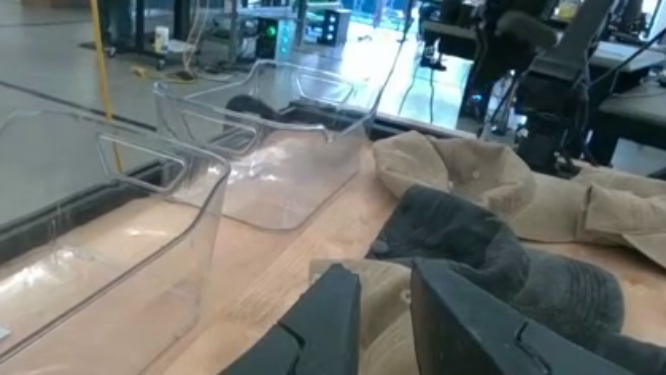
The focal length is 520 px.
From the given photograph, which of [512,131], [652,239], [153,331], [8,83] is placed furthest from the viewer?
[8,83]

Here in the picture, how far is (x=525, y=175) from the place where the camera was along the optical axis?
1.798 ft

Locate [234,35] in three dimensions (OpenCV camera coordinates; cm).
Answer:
(-64.1, -98.7, 334.0)

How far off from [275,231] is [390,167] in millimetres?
148

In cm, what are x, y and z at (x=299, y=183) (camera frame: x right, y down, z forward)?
(-3.6, -0.4, 56.4)

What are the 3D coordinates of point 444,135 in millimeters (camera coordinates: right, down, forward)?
(169, -78, 780)

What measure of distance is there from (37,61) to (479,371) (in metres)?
4.290

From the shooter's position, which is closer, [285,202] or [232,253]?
[232,253]

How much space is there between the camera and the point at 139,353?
307 millimetres

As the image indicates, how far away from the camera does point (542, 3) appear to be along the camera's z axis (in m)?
0.543

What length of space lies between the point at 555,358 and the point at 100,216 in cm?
44.6

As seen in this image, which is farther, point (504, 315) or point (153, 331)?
point (153, 331)

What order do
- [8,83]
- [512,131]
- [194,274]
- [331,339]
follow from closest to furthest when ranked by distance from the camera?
[331,339] < [194,274] < [512,131] < [8,83]

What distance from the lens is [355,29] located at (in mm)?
4092

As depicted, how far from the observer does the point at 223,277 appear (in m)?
0.394

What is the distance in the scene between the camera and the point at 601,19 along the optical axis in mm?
672

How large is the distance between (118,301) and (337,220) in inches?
8.92

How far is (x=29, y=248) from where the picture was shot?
1.255 feet

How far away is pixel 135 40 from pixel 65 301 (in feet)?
11.720

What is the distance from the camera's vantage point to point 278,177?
1.860 feet

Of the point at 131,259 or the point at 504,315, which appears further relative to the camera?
the point at 131,259

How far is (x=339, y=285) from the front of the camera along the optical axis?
9.1 cm

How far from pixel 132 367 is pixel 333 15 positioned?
3.971 meters
